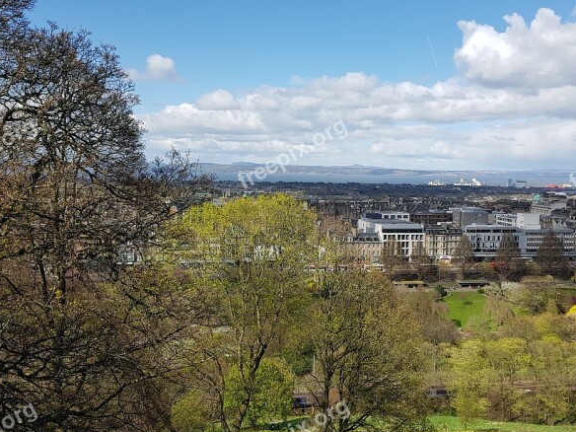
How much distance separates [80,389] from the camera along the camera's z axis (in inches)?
296

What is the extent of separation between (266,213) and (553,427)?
784 inches

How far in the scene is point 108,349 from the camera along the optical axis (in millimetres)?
7460

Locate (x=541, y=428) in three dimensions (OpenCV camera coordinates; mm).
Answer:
(13279, 11072, 25754)

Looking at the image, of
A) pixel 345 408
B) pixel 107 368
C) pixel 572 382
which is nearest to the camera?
pixel 107 368

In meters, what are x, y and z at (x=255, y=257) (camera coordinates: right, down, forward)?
(-1.17, 1.55, 18.76)

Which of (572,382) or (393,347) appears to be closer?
(393,347)

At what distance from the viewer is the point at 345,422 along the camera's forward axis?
45.5 feet

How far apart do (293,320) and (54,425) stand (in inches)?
534

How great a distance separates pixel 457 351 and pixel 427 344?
1938 mm

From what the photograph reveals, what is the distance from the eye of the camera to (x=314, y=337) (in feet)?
53.2

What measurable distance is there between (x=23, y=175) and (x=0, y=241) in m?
1.46

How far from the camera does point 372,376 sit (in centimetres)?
1446

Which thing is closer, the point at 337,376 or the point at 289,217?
the point at 337,376

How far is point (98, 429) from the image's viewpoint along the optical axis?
7.85 m

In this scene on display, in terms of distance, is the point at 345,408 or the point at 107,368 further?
the point at 345,408

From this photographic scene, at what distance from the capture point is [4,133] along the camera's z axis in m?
8.10

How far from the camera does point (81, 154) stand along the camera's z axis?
9129 mm

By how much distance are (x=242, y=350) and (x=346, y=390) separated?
4.28 meters

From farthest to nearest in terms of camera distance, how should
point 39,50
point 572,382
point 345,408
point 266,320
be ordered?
point 572,382 > point 266,320 > point 345,408 > point 39,50

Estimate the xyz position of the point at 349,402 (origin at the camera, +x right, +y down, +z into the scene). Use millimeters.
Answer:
(1768, 5265, 14250)

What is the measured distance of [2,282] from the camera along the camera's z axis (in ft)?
30.4

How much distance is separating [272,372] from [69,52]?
13021 millimetres
